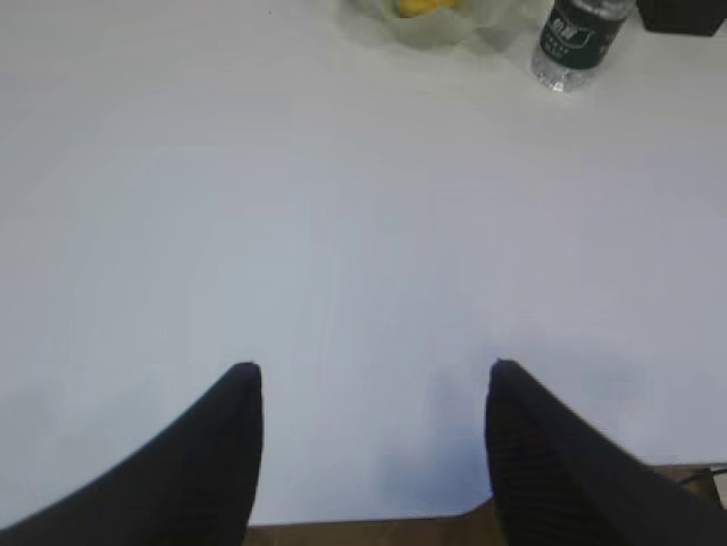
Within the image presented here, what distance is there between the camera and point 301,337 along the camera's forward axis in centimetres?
37.6

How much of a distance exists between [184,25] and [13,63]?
144mm

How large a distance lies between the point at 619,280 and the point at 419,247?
14.9 cm

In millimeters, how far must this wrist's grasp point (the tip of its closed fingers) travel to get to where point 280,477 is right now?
241

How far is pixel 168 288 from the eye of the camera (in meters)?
0.386

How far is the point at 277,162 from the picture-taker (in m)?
0.444

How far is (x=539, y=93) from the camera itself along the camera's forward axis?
501 mm

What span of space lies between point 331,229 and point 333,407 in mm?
132

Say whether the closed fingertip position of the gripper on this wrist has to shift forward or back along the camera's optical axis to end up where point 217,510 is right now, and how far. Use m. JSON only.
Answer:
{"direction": "back", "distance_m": 0.031}

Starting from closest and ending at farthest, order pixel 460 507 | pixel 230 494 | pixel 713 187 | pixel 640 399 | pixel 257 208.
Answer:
1. pixel 230 494
2. pixel 460 507
3. pixel 640 399
4. pixel 257 208
5. pixel 713 187

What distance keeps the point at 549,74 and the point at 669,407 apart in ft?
0.950

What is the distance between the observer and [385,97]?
0.486 m

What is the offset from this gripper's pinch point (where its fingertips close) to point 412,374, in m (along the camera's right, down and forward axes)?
(0.030, 0.048, 0.249)

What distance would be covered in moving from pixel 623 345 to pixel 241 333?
0.263 metres

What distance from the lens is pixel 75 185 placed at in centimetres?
41.9

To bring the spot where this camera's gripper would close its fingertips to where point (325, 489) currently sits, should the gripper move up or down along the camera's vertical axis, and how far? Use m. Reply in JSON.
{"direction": "down", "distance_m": 0.107}

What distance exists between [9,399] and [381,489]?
9.12 inches

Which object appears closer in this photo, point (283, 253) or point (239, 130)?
point (283, 253)

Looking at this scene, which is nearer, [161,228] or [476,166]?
[161,228]

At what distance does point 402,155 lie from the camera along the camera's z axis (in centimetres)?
45.7

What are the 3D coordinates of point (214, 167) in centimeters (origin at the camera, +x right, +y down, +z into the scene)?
(-11.7, -6.8, 43.7)

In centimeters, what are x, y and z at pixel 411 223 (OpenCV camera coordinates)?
(3.7, -2.4, 42.6)

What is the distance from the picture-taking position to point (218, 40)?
502 millimetres

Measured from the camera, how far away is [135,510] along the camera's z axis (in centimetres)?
6.8

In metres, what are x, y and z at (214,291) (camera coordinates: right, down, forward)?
(-0.104, 0.026, 0.388)

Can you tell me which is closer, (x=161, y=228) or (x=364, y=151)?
(x=161, y=228)

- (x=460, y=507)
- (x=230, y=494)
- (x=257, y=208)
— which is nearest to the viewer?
(x=230, y=494)
